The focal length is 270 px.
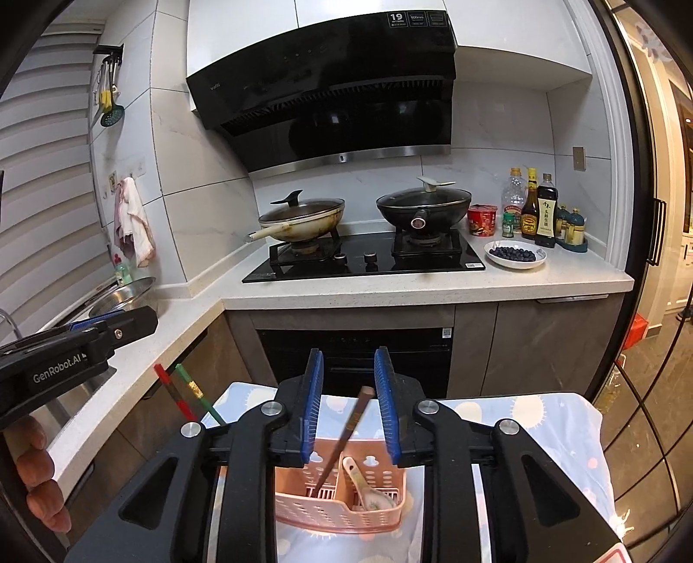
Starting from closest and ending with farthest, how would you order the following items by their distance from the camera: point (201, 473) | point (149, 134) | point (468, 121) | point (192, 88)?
1. point (201, 473)
2. point (149, 134)
3. point (192, 88)
4. point (468, 121)

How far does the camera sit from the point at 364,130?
898 millimetres

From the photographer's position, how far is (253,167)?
1069mm

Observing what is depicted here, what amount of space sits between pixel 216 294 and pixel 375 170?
79.9 centimetres

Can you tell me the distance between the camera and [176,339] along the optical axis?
0.57m

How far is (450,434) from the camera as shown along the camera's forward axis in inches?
2.56

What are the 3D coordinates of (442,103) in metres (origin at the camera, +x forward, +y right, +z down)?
(0.737, 0.333, -0.664)

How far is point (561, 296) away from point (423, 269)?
1.339 feet

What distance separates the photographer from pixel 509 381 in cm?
72.4

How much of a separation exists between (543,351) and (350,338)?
0.60 m

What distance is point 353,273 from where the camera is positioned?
0.76m

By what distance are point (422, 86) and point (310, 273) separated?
0.73 meters

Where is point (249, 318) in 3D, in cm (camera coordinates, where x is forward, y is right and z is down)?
(79.0, -30.4, 8.4)

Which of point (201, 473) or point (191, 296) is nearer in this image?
point (201, 473)

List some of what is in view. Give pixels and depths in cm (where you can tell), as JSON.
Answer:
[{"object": "white ceramic spoon", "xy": [368, 489], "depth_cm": 23.9}, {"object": "patterned cloth-covered table", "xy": [542, 415], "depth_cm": 31.2}, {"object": "pink perforated plastic utensil basket", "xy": [341, 511], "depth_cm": 17.9}, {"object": "dark brown chopstick", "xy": [346, 434]}]

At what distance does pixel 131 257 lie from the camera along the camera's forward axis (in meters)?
0.75

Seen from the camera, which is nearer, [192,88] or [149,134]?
[149,134]

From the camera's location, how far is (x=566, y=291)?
545 mm
